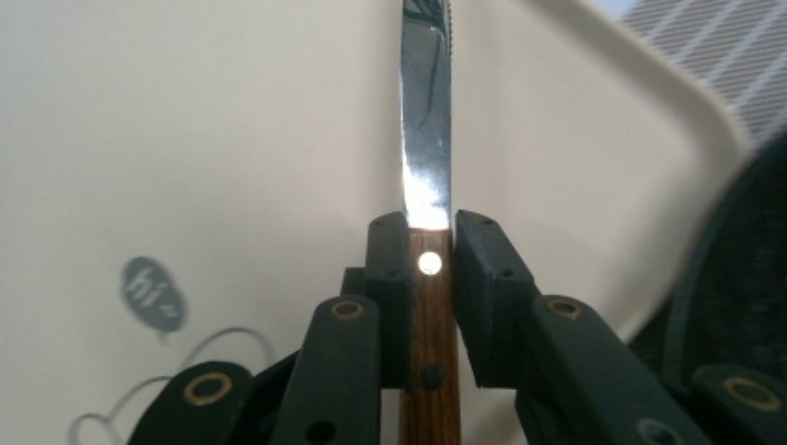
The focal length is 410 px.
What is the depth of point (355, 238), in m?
0.14
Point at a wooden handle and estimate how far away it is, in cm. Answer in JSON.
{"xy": [429, 427], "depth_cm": 8.4}
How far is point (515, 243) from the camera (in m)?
0.14
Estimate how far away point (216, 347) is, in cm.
13.8
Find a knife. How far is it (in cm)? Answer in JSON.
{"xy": [429, 397], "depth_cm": 8.5}
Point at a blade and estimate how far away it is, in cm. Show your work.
Pixel: (424, 75)
Endpoints: (401, 114), (450, 114)
Apparent size = 450 - 401 = 49 px
Actual size ≈ 1.2 cm
Depth = focal length · actual size / apparent size = 410 · 1.2 / 49 = 10.0 cm
